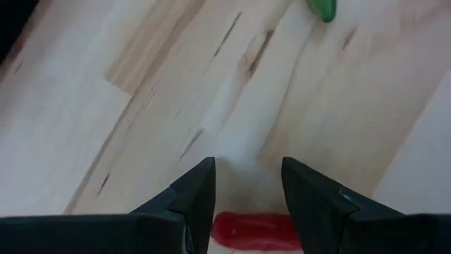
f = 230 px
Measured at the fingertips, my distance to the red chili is 28 millimeters.
